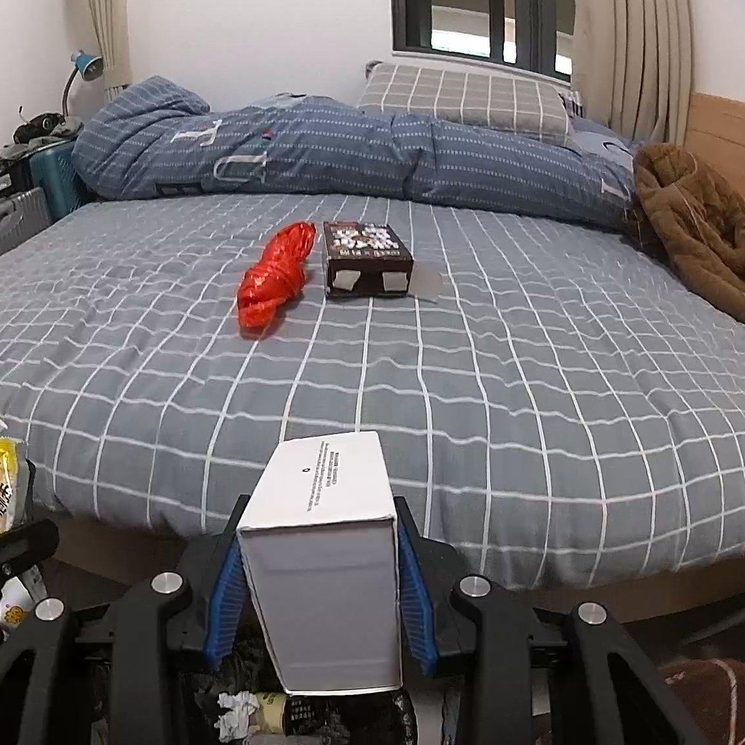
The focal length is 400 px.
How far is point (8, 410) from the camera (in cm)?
30.1
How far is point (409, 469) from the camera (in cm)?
25.2
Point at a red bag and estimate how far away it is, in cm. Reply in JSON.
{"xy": [274, 278], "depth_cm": 37.7}
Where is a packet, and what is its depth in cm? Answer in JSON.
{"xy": [2, 472], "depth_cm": 13.8}
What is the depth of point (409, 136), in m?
0.75
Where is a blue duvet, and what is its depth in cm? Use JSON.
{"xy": [154, 143], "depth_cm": 89.1}
